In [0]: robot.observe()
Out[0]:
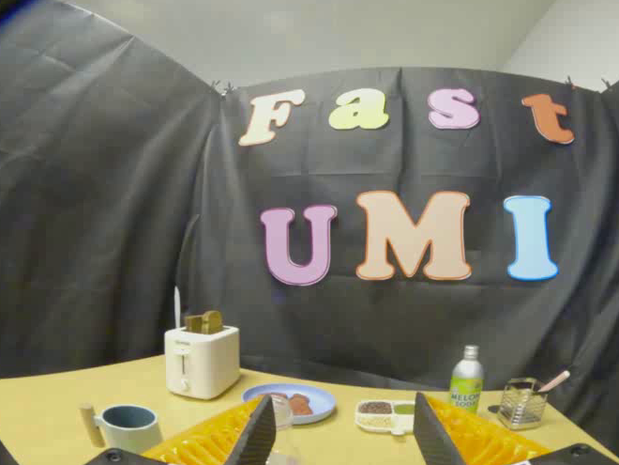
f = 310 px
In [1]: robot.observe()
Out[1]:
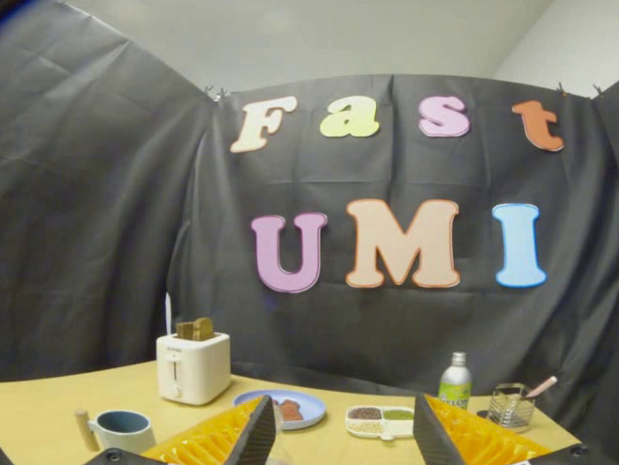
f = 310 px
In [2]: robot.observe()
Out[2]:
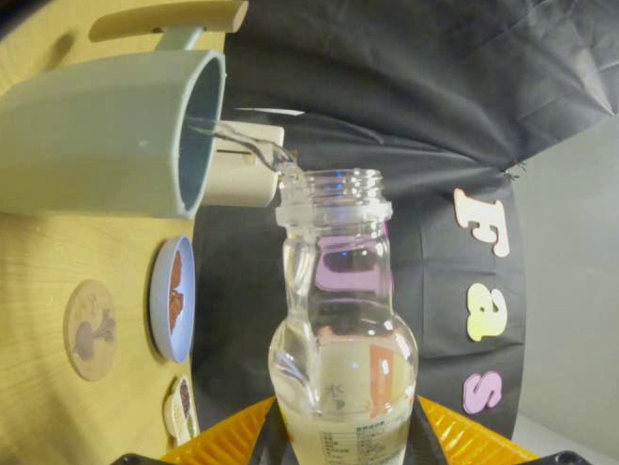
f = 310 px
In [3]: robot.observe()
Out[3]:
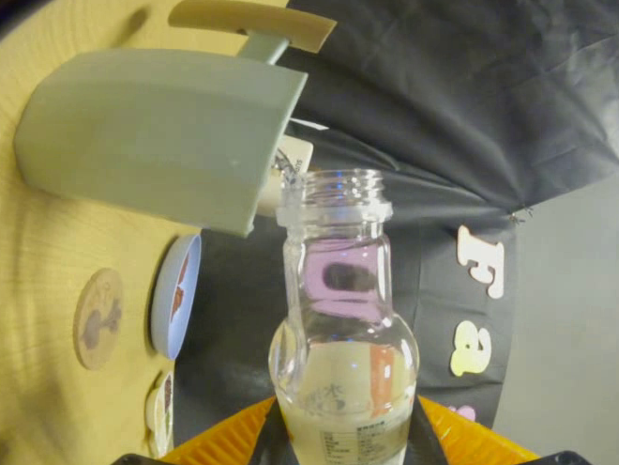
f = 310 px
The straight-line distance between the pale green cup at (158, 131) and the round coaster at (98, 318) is 200 millimeters.
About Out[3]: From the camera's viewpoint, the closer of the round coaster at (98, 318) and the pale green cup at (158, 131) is the pale green cup.
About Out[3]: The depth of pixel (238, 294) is 820 millimeters.
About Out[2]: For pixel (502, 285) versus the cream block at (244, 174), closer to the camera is the cream block at (244, 174).
